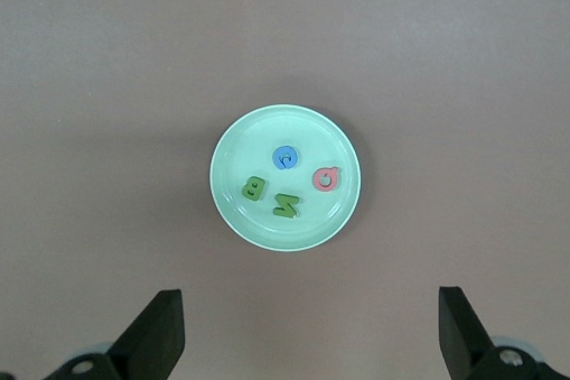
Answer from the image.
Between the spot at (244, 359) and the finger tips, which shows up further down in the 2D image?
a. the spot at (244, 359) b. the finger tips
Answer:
a. the spot at (244, 359)
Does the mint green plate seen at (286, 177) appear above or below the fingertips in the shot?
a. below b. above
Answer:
b. above
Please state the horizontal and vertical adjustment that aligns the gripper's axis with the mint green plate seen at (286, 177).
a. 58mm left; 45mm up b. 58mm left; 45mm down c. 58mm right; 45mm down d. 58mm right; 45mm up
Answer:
b. 58mm left; 45mm down
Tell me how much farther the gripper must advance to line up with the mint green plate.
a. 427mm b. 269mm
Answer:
a. 427mm
